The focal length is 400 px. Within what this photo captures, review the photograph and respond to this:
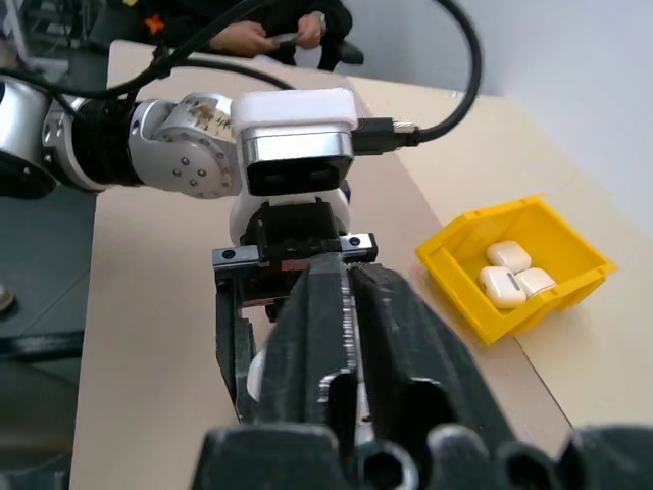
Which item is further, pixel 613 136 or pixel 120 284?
pixel 613 136

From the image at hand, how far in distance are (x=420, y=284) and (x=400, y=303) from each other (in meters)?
0.36

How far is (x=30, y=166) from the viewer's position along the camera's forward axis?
9.97 inches

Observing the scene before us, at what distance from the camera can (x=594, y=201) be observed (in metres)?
0.66

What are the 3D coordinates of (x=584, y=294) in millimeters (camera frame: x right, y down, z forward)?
(272, 52, 413)

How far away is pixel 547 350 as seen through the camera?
40.5 centimetres

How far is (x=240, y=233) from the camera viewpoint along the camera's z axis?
0.704ft

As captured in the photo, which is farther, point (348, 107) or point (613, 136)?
point (613, 136)

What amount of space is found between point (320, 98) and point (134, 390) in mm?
244

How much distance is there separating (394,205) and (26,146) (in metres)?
0.37

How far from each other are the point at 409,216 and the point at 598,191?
0.42m

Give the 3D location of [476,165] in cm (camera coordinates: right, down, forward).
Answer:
(24.7, -12.4, 63.7)

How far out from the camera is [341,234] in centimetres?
21.7

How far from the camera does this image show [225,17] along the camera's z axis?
197 mm

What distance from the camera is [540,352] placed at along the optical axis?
401 mm

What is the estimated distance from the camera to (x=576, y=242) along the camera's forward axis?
0.44 m

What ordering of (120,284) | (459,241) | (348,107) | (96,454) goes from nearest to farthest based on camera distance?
1. (348,107)
2. (96,454)
3. (120,284)
4. (459,241)

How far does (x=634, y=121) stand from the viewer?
640mm

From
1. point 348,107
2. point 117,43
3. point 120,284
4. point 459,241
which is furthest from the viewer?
point 117,43

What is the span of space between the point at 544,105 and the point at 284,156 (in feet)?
2.68

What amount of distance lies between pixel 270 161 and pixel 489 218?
329 mm

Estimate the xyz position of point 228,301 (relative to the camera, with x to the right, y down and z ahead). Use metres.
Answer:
(-0.042, 0.026, 0.180)

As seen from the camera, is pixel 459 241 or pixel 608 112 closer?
pixel 459 241
